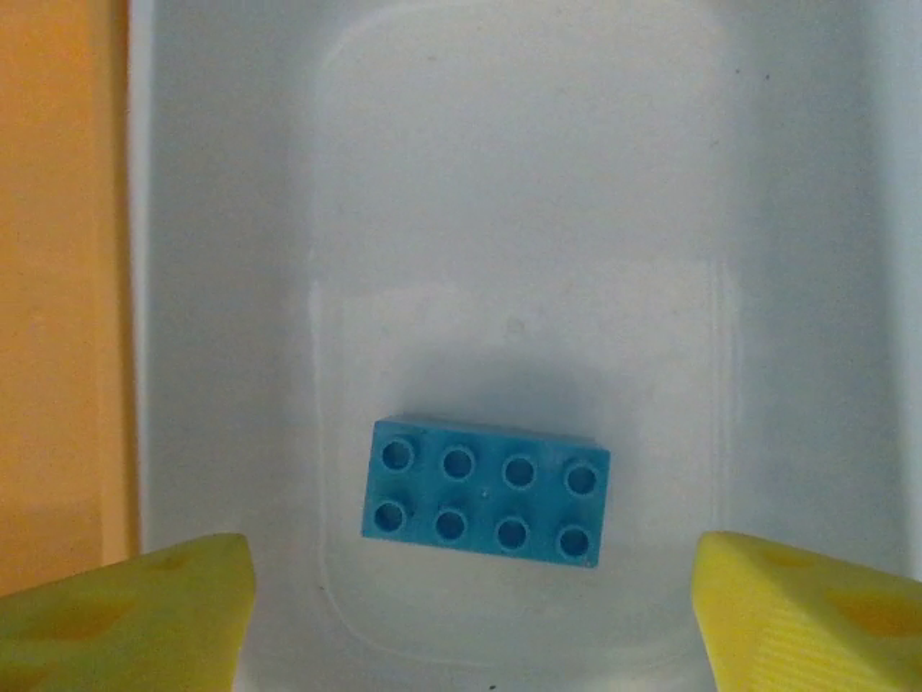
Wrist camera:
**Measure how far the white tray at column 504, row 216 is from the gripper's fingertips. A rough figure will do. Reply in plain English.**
Distance from the fingertips to the white tray at column 504, row 216: 11 centimetres.

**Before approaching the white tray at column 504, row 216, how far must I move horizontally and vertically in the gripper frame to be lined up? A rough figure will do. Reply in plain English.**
Aligning the claw with the white tray at column 504, row 216 in the gripper's frame takes 1 centimetre right and 3 centimetres up.

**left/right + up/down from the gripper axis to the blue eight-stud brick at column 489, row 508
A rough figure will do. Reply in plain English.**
The in-plane displacement from the gripper axis to the blue eight-stud brick at column 489, row 508 amounts to 1 centimetre to the right and 3 centimetres down.

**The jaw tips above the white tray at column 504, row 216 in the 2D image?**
No.

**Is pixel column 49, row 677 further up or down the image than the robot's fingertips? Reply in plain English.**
Pixel column 49, row 677 is further down in the image.

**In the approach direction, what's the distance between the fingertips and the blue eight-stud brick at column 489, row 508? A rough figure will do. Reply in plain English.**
Counting only the direction the gripper points, the blue eight-stud brick at column 489, row 508 is ahead of the jaw tips by 5 centimetres.

